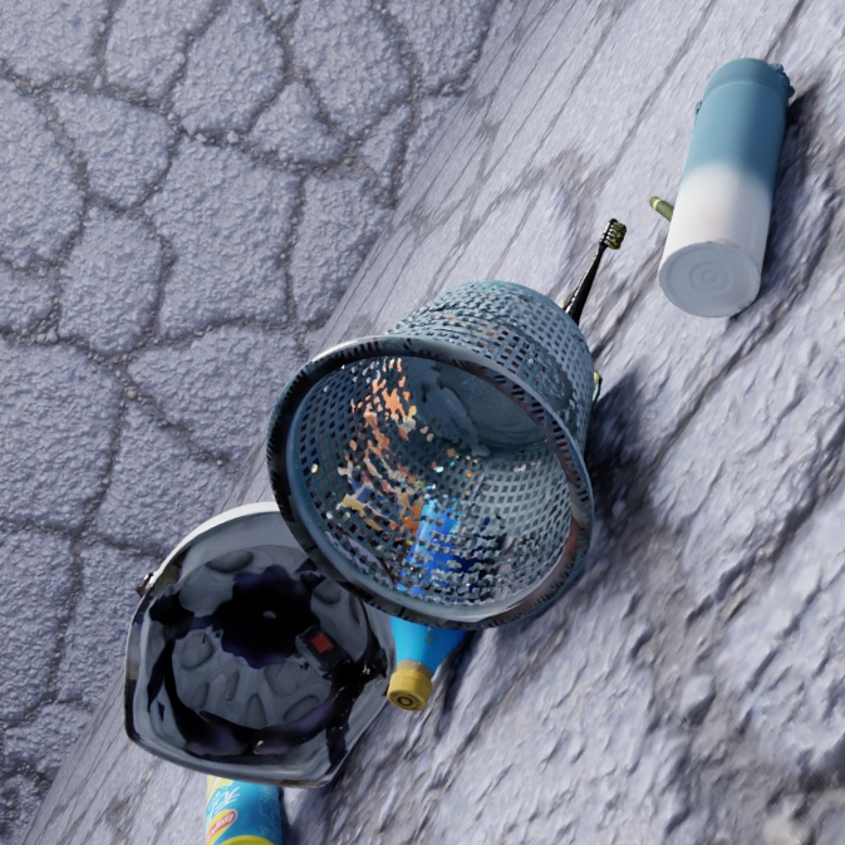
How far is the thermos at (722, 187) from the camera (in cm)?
78.5
